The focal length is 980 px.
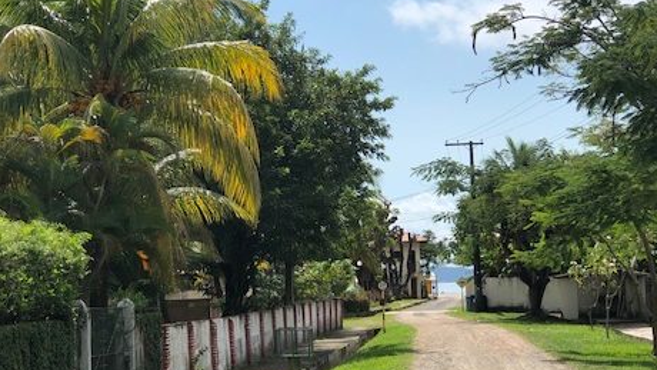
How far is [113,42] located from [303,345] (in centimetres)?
1718

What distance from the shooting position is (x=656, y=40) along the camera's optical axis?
54.3 feet

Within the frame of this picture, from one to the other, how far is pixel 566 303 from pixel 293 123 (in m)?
26.8

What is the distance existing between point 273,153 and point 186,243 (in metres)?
10.2

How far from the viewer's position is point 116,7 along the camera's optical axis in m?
17.7

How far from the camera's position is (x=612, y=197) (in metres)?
20.1

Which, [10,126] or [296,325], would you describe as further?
[296,325]

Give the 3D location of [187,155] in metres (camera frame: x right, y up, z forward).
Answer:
(-2.64, 0.56, 18.42)

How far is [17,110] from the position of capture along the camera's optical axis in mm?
16912

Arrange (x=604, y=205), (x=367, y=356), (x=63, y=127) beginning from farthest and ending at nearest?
(x=367, y=356)
(x=604, y=205)
(x=63, y=127)

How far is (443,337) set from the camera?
3484 centimetres

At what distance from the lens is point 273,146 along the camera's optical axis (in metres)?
29.6

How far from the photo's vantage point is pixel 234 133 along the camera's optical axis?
1842 cm

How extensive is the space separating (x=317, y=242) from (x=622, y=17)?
14859 mm

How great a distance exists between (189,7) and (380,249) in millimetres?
62823

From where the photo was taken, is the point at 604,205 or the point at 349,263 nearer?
the point at 604,205

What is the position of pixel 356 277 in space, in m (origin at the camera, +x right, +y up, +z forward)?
(2.22, -7.40, 78.02)

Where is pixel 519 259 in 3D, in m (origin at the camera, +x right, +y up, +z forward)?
(8.31, -3.24, 42.55)

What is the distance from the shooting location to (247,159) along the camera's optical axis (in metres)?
18.1

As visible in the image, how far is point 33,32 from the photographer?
52.0 feet

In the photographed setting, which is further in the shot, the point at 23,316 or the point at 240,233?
the point at 240,233

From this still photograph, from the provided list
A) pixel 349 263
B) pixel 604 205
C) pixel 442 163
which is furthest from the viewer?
pixel 349 263

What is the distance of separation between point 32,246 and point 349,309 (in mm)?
58174
